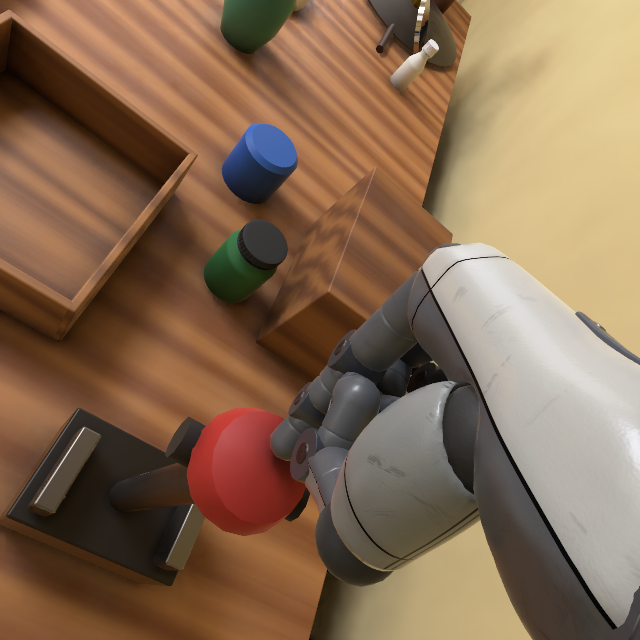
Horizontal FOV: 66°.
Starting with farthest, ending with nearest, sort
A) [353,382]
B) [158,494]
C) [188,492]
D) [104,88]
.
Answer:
[104,88], [158,494], [188,492], [353,382]

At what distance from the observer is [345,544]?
114 mm

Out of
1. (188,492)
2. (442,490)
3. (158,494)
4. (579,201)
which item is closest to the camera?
(442,490)

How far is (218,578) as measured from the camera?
432 millimetres

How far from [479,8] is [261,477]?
2225mm

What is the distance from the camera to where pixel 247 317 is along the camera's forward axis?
55.2cm

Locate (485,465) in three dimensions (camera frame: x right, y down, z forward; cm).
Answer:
(2.8, 2.5, 8.3)

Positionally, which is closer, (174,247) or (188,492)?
(188,492)

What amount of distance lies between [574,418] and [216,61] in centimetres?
73.3

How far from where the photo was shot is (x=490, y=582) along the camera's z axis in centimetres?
49.1

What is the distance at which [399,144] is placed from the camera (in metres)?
0.88

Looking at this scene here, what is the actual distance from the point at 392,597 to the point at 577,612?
59.4 centimetres

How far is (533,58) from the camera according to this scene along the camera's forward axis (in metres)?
1.18

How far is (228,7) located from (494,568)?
0.76 meters

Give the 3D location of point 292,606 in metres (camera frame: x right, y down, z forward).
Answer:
(-0.026, 0.269, 0.461)

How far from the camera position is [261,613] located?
44.2 centimetres

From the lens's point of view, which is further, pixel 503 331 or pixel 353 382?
pixel 353 382

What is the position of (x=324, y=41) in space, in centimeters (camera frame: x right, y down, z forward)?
(0.8, -48.8, 86.1)

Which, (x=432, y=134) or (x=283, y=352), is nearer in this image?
(x=283, y=352)

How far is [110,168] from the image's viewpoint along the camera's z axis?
1.687 feet

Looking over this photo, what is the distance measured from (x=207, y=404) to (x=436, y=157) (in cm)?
107.9

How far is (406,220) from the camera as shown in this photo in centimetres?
55.5

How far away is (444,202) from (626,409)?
43.49 inches
